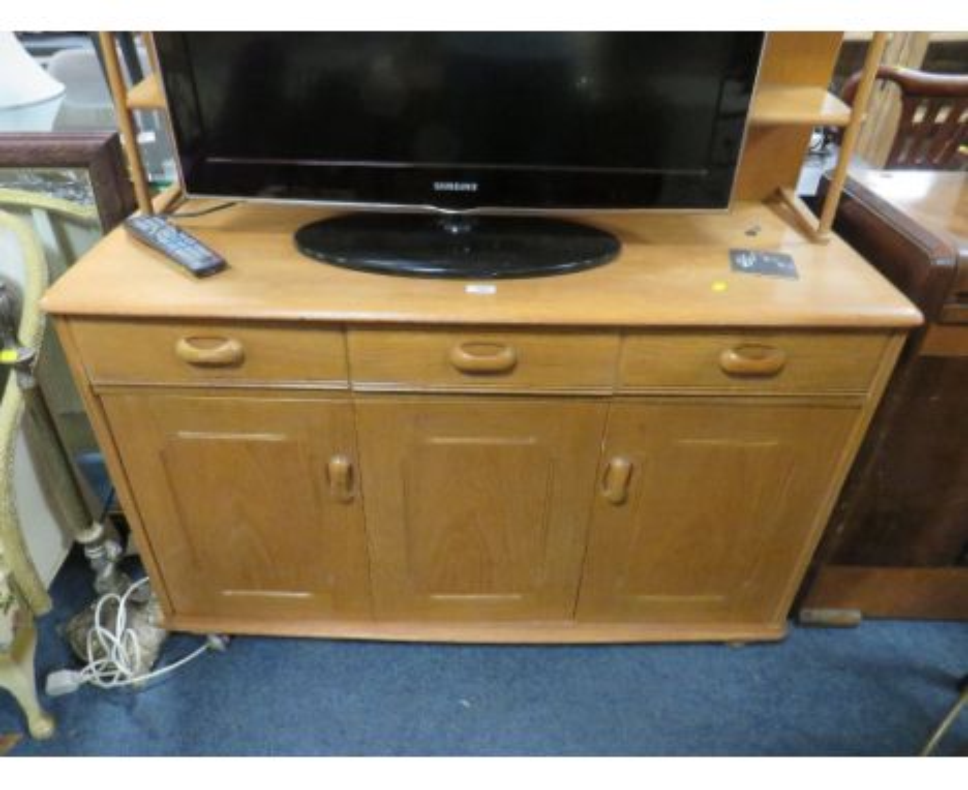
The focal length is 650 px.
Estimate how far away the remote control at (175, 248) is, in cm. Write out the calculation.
Edge pixels: (130, 215), (219, 273)
Physical size across the line of sight ≈ 16.2 cm
Size in the image = sqrt((219 - 130)^2 + (273 - 215)^2) = 106 px
Distance = focal length * physical size / size in the image = 650 * 16.2 / 106 = 99.3 cm
